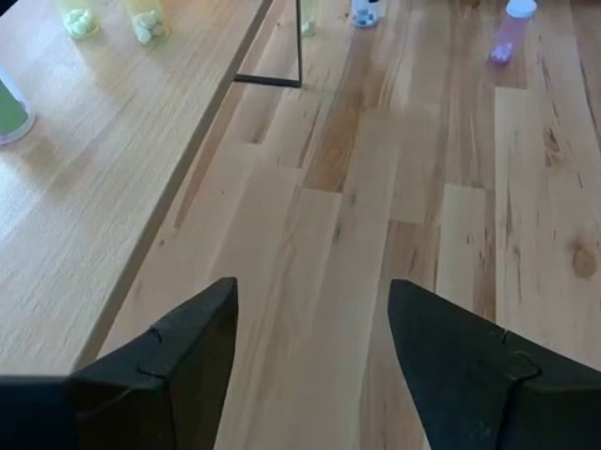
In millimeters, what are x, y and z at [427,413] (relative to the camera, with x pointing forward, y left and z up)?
(86, -27, -40)

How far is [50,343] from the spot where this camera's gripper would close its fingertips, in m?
0.122

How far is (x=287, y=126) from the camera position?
42.2 cm

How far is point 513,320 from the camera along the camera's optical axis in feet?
1.001

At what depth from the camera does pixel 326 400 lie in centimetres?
28.1

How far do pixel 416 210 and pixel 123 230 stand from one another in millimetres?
253

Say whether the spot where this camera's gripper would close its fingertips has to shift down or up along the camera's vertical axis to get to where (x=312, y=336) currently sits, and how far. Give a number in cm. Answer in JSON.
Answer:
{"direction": "down", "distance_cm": 6.4}

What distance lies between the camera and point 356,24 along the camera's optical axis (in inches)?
20.25

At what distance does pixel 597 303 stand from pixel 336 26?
0.411 meters

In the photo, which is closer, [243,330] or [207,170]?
[243,330]

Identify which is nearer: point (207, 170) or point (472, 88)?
point (207, 170)

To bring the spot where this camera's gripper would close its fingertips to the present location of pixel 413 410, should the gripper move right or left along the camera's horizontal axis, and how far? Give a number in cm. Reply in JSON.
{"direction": "right", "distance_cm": 7.1}

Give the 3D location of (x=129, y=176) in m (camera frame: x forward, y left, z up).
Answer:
(0.205, 0.088, 0.025)

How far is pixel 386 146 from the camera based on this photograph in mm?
401

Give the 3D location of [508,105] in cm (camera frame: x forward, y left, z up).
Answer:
(42.3, -21.4, 12.3)

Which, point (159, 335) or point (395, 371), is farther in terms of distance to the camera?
point (395, 371)

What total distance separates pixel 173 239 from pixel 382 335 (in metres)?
0.194

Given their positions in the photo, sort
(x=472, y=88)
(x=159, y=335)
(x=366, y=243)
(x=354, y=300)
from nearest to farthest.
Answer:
1. (x=159, y=335)
2. (x=354, y=300)
3. (x=366, y=243)
4. (x=472, y=88)

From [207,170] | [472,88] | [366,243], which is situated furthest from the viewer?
[472,88]

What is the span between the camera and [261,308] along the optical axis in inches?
12.55

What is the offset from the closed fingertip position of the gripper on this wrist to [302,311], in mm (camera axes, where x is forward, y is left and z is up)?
(206, 4, -48)

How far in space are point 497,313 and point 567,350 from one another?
50 mm

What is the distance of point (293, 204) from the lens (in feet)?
1.212

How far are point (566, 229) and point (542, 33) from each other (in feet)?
0.911

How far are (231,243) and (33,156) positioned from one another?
16.9cm

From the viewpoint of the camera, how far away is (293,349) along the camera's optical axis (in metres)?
0.301

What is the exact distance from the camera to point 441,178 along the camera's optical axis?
37.7cm
